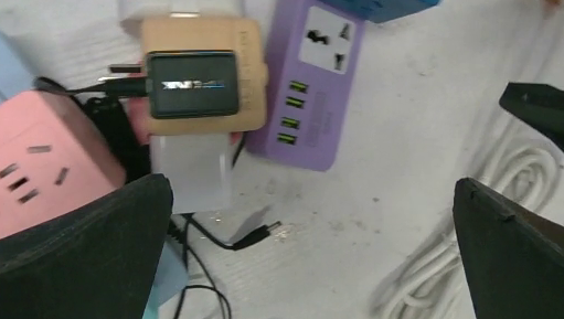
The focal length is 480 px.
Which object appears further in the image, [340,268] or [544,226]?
[340,268]

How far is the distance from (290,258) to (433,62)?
6.82 inches

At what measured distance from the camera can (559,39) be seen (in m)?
0.362

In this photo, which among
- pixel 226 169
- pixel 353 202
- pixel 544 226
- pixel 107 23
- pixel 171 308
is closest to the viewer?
pixel 544 226

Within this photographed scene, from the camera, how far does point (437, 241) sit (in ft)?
1.150

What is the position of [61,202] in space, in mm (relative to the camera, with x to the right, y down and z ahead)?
(-90, 17, 205)

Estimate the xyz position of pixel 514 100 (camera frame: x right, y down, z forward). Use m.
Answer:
(0.100, -0.025, 0.195)

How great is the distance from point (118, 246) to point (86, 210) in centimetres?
1.1

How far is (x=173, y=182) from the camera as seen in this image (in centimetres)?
25.6

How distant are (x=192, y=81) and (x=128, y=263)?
0.080 meters

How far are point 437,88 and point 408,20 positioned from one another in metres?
0.054

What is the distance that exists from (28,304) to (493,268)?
0.314ft

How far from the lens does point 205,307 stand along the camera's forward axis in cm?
31.6

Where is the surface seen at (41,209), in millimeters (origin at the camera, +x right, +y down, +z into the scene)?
(-97, 20, 203)

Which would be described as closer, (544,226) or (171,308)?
(544,226)

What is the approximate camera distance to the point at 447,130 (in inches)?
13.60

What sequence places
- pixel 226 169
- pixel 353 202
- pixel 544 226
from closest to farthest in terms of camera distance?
pixel 544 226 → pixel 226 169 → pixel 353 202

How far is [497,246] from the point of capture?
107 millimetres

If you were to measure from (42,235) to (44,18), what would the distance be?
22.4 centimetres

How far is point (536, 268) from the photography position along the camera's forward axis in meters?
0.086

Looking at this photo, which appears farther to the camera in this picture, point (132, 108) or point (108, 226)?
point (132, 108)

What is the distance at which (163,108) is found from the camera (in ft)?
0.593

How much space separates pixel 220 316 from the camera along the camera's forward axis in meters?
0.319
